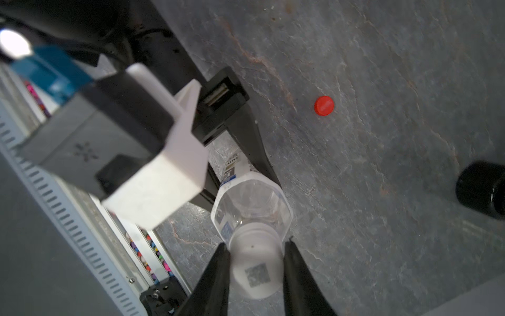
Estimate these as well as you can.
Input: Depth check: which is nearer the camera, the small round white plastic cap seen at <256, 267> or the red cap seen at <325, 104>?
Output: the small round white plastic cap
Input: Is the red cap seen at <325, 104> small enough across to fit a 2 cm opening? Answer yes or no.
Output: no
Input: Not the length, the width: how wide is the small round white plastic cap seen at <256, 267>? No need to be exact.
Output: 3 cm
